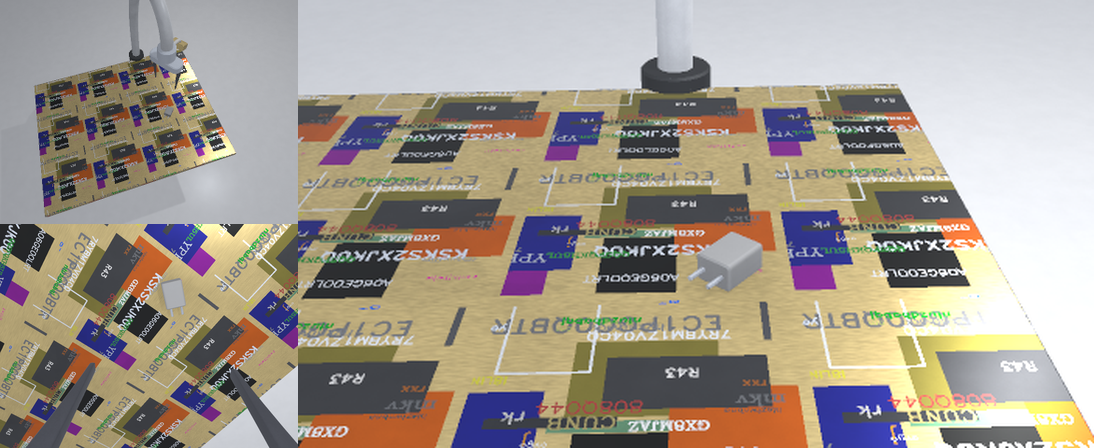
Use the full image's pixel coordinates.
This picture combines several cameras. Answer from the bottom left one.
Query: Could you estimate how far the charger at (173, 294) is from the camera? Use cm. No need to be exact.
Result: Looks like 36 cm.
Query: Could you estimate how far the spot at pixel (145, 374) is from the camera? Use cm. No need to be exact.
Result: Looks like 46 cm.
Query: Could you estimate how far the spot at pixel (167, 324) is from the camera? Use cm. No need to be exact.
Result: Looks like 41 cm.
Query: Could you estimate how far the spot at pixel (52, 318) is from the camera? Use cm. No need to be exact.
Result: Looks like 41 cm.
Query: Could you estimate how far the spot at pixel (208, 276) is from the camera? Use cm. No need to be exact.
Result: Looks like 37 cm.
Query: Could you estimate how far the spot at pixel (237, 314) is from the camera? Use cm. No need to be exact.
Result: Looks like 40 cm.
Query: Camera distance of the spot at pixel (246, 256)? Use cm. No need to be exact.
Result: 36 cm.
Query: Estimate how far from the lens the spot at pixel (246, 343) is. Use cm. No need to be exact.
Result: The camera is 42 cm from the spot at pixel (246, 343).
